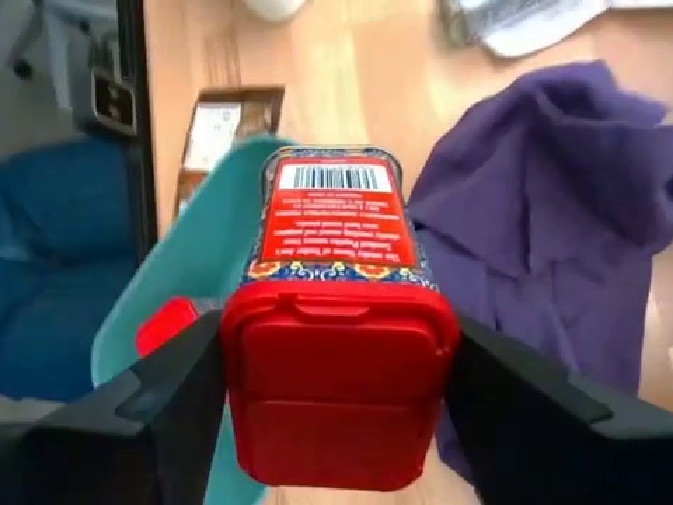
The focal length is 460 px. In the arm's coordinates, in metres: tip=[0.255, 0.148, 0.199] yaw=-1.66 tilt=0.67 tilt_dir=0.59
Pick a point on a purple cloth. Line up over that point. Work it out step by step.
Purple cloth: pixel (546, 215)
Going straight down, the gripper lands at: (333, 329)
Gap right in the image ≈ 0.055 m
Gap up in the image ≈ 0.054 m
Image right, in the arm's axes = (cos(yaw), sin(yaw)) = (cos(-1.66), sin(-1.66)) = (-0.089, -0.996)
Image up, in the arm's axes = (-sin(yaw), cos(yaw)) = (0.996, -0.089)
Move = gap right × image right + gap up × image up = 0.055 × (-0.089, -0.996) + 0.054 × (0.996, -0.089) = (0.049, -0.060) m
New position = tip + move = (0.255, 0.148) + (0.049, -0.060) = (0.304, 0.088) m
Distance to move = √(0.049² + (-0.060)²) = 0.077 m
Already lined up (within 0.02 m)? 0.077 ≥ 0.02, so no
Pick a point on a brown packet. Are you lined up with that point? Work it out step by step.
Brown packet: pixel (237, 112)
Going straight down, the gripper lands at: (333, 329)
Gap right in the image ≈ -0.150 m
Gap up in the image ≈ 0.165 m
Image right, in the arm's axes = (cos(yaw), sin(yaw)) = (cos(-1.66), sin(-1.66)) = (-0.089, -0.996)
Image up, in the arm's axes = (-sin(yaw), cos(yaw)) = (0.996, -0.089)
Move = gap right × image right + gap up × image up = -0.150 × (-0.089, -0.996) + 0.165 × (0.996, -0.089) = (0.178, 0.135) m
New position = tip + move = (0.255, 0.148) + (0.178, 0.135) = (0.433, 0.283) m
Distance to move = √(0.178² + 0.135²) = 0.223 m
Lined up (within 0.02 m)? 0.223 ≥ 0.02, so no
